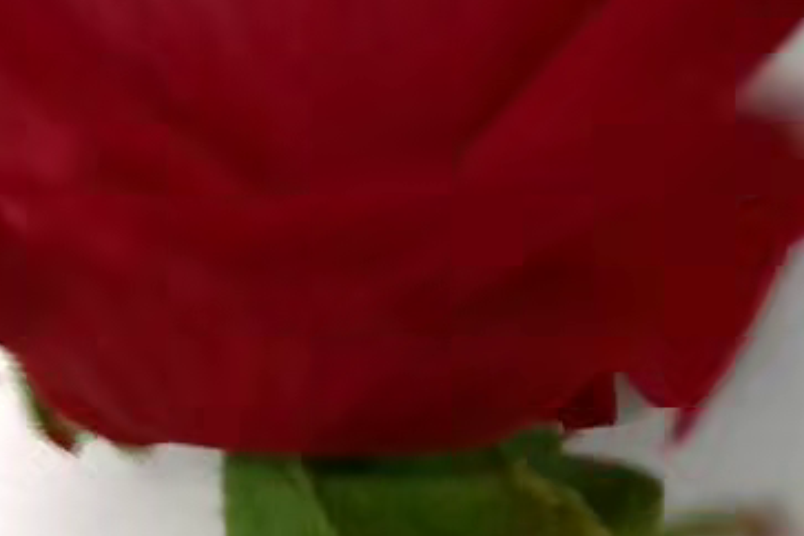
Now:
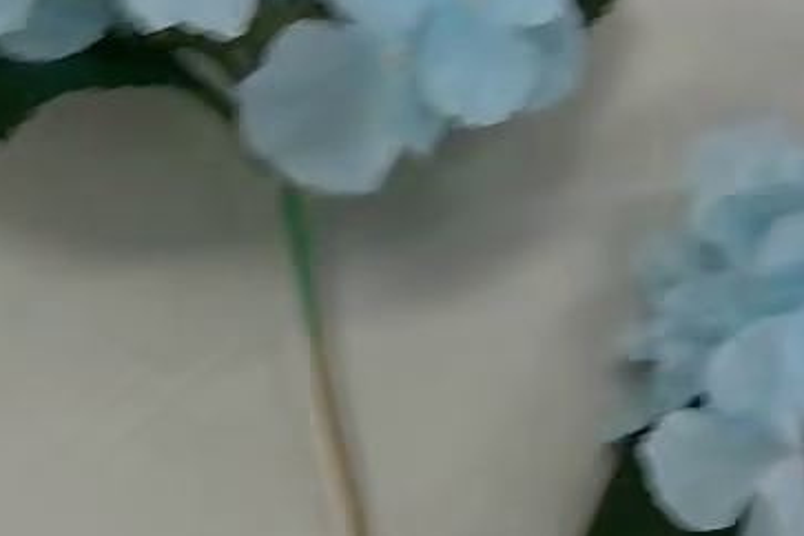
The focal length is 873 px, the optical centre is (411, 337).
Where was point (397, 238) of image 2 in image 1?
out of view
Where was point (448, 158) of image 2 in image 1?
out of view
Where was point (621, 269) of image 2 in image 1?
out of view
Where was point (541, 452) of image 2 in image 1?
out of view
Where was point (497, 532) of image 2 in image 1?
out of view
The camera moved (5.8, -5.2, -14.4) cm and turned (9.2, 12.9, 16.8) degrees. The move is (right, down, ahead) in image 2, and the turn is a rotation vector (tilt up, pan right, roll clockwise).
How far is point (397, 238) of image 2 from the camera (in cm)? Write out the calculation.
Same point in image 1: out of view, so can't triangulate
Depth by eye ≈ 26.2 cm
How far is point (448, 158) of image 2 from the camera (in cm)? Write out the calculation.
Same point in image 1: out of view, so can't triangulate
Depth by eye ≈ 26.6 cm
